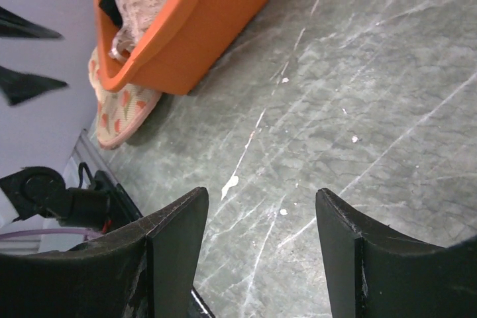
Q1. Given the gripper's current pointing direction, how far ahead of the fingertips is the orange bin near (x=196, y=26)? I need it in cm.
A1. 24.3 cm

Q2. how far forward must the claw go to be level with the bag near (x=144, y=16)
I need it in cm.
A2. 28.0 cm

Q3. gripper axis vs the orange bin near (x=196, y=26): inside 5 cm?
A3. no

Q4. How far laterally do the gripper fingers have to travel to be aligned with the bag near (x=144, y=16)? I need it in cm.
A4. 15.6 cm to the left

